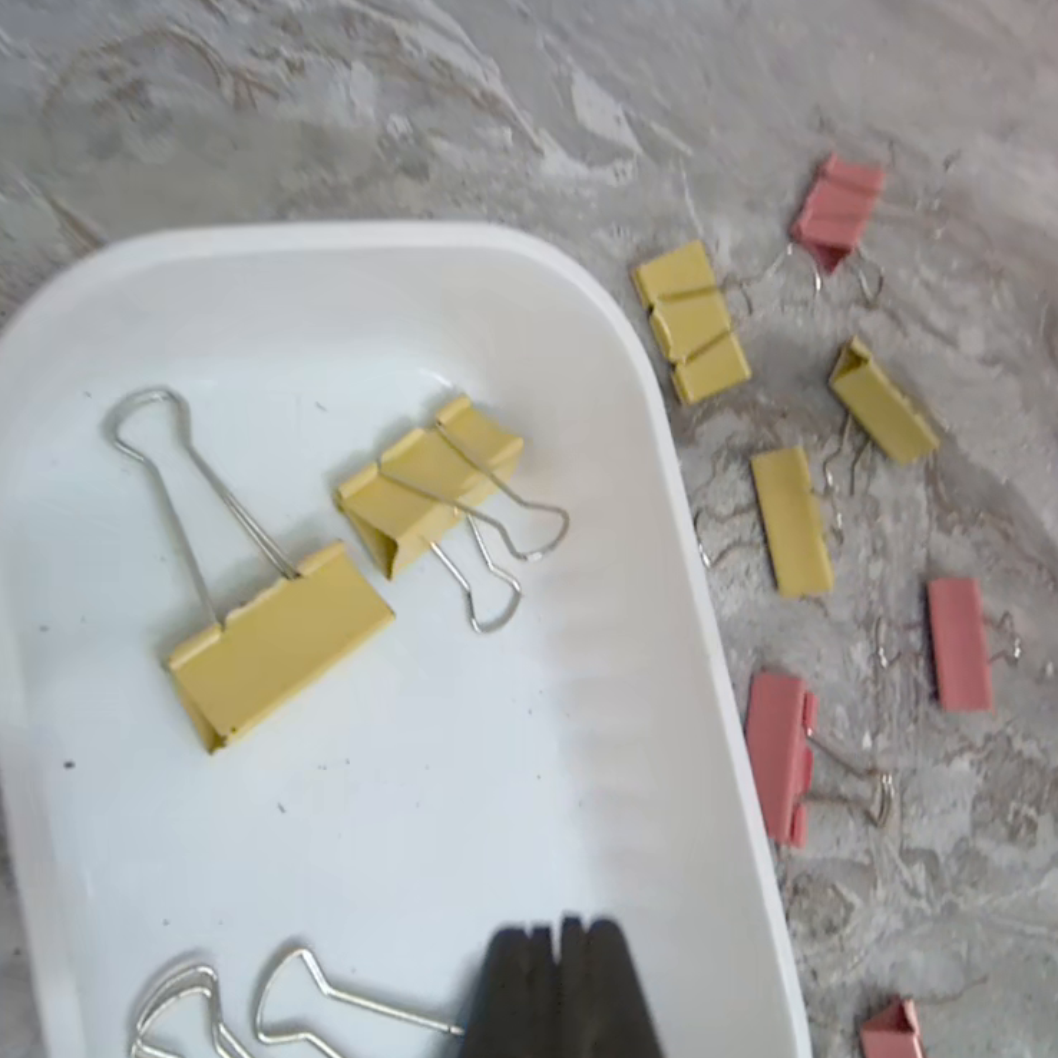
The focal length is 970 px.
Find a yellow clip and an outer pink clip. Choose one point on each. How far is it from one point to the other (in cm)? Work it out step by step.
Yellow clip: pixel (870, 394), depth ≈ 38.9 cm
Outer pink clip: pixel (946, 597), depth ≈ 39.8 cm
Difference across the image ≈ 8.5 cm
Depth difference = 39.8 - 38.9 = 0.9 cm
Total distance = √(difference across the image² + depth difference²) = √(8.5² + 0.9²) = 8.5 cm
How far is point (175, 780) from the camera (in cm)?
22.5
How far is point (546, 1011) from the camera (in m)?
0.081
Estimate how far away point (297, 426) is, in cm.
26.0
